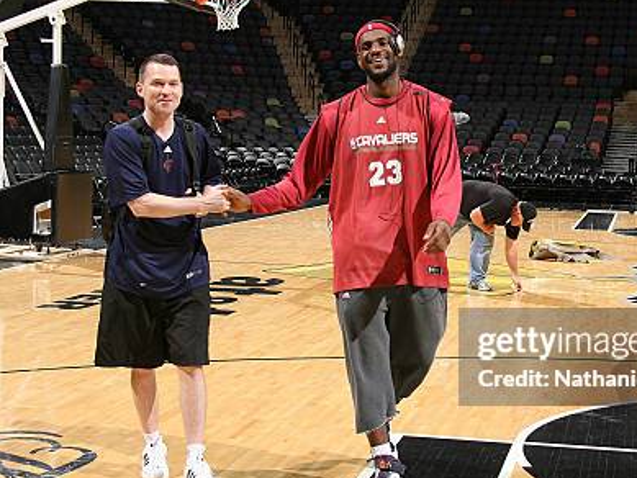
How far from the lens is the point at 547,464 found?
5.16 metres

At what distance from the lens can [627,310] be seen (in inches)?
385

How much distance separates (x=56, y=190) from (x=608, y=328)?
20.8 feet

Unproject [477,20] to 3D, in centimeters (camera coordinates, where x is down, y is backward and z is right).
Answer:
(-622, -3259, 452)

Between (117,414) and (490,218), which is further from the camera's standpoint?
(490,218)

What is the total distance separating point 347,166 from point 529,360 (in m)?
3.45

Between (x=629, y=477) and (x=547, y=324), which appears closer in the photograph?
(x=629, y=477)

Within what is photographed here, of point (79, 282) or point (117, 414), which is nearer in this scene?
point (117, 414)

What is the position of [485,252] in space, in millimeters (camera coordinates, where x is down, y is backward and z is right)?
(129, -10645, 1553)

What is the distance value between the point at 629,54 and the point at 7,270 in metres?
22.3

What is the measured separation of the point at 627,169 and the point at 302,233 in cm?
1193

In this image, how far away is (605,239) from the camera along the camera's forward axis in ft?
54.6

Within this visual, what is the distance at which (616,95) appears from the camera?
29.2 metres

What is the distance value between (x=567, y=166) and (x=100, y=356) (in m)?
21.4

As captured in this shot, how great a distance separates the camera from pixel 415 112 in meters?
4.48

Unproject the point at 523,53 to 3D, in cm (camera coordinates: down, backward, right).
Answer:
(-502, -3090, 553)

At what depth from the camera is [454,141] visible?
14.8 ft

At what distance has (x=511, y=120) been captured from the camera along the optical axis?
2719 cm

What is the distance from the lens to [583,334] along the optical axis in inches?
334

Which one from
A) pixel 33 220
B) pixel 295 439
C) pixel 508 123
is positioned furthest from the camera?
pixel 508 123

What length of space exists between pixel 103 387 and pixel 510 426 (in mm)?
2339

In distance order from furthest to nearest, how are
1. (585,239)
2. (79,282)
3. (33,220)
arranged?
(585,239) > (33,220) > (79,282)

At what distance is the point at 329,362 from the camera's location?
7.51m
